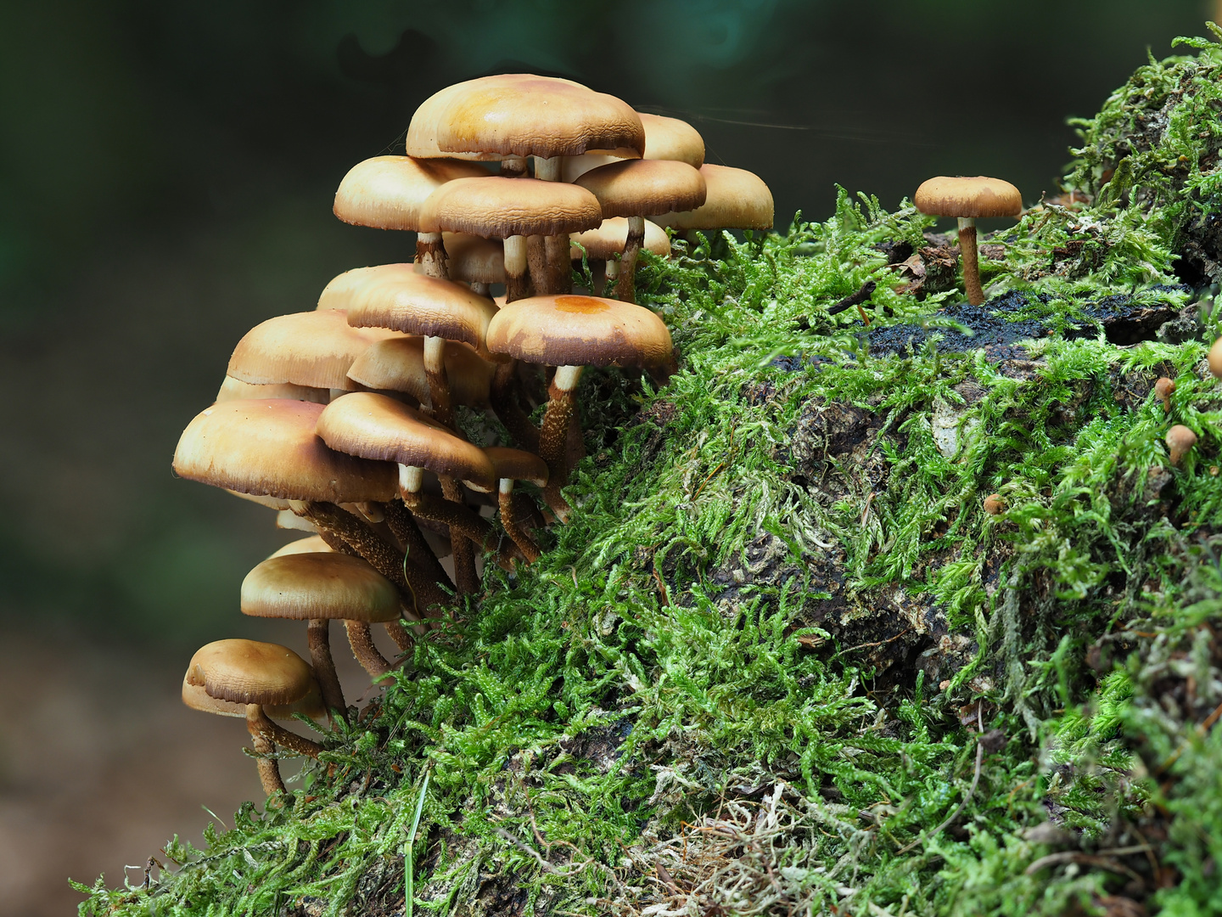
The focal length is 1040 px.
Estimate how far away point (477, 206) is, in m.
0.20
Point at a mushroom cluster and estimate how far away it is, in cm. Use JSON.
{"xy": [438, 363], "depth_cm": 22.6}
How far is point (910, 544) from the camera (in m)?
0.18
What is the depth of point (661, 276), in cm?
26.7
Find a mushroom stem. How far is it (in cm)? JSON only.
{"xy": [377, 554], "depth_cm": 24.8}
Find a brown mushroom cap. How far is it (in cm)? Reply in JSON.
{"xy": [277, 455], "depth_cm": 20.5}
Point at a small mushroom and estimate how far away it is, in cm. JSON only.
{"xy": [574, 352], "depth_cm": 19.5}
